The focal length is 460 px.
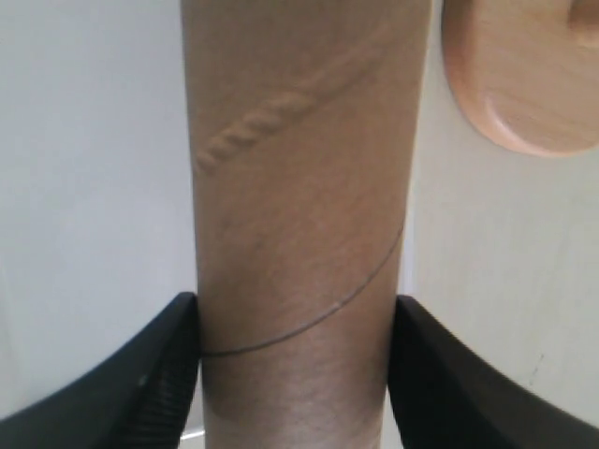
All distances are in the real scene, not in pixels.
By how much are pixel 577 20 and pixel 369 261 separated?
0.595ft

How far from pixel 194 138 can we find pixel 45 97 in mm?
110

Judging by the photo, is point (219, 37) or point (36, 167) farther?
point (36, 167)

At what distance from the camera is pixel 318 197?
87 millimetres

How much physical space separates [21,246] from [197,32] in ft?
0.461

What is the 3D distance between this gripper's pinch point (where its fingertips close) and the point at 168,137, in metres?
0.105

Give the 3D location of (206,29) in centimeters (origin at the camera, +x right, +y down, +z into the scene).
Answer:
(-1.6, -3.1, 8.2)

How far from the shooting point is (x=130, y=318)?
0.203 metres

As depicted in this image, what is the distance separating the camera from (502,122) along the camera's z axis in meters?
0.217

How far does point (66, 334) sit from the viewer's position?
196 millimetres

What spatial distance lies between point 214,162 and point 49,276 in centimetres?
13.4

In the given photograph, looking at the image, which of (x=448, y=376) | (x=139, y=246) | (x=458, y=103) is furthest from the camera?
(x=458, y=103)

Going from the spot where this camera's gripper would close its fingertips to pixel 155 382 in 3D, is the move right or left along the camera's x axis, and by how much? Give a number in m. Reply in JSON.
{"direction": "left", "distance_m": 0.024}

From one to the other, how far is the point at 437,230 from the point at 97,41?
0.180 m

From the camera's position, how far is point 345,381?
0.340 ft

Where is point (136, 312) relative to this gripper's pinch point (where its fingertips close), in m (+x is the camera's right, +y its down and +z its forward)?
(-0.070, 0.015, 0.083)

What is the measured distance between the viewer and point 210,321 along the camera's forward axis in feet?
0.342

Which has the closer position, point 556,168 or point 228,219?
point 228,219

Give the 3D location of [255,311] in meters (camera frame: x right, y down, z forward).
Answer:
(-0.009, 0.022, 0.096)

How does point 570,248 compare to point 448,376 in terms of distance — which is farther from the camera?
point 570,248

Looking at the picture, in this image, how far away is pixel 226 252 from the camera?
0.310ft

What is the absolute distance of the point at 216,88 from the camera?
0.276ft

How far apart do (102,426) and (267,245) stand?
0.041 meters

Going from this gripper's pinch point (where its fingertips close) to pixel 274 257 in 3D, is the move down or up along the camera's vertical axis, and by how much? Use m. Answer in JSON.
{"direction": "up", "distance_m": 0.022}

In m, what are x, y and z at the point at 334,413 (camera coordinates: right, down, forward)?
(0.008, 0.047, 0.105)

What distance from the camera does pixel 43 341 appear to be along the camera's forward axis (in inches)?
7.61

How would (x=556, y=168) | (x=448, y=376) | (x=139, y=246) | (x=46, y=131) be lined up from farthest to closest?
(x=556, y=168)
(x=139, y=246)
(x=46, y=131)
(x=448, y=376)
